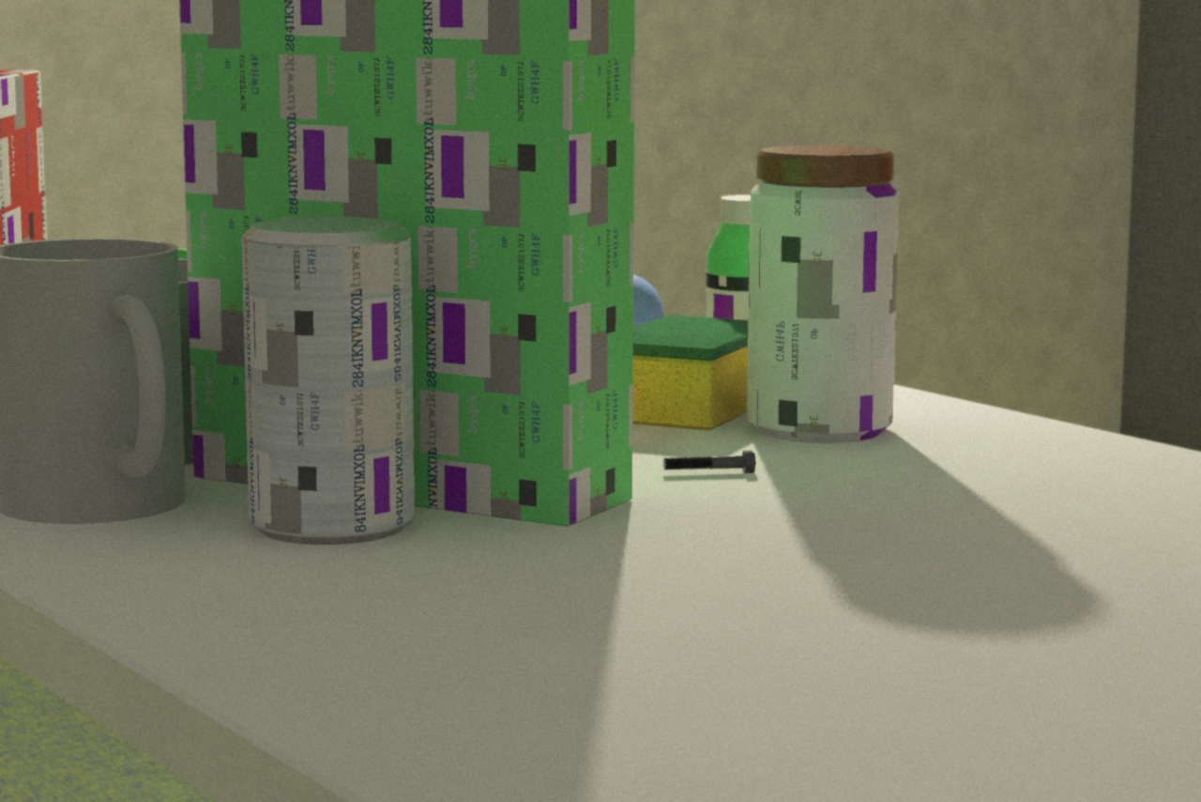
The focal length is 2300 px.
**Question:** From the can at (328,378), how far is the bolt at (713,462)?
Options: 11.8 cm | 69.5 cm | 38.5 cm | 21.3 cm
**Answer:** 21.3 cm

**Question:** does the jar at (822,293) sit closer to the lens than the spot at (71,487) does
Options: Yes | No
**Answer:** No

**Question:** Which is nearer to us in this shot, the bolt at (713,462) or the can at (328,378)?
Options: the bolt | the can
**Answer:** the can

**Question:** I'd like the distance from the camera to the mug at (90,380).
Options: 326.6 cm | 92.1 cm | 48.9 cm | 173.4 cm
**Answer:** 92.1 cm

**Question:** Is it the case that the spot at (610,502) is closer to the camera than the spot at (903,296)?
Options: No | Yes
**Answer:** Yes

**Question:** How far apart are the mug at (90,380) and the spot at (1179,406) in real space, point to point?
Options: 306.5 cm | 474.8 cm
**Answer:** 474.8 cm

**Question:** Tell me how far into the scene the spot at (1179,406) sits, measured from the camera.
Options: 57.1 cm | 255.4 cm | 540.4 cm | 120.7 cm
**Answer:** 540.4 cm

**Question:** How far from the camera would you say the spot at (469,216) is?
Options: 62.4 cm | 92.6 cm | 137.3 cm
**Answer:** 92.6 cm

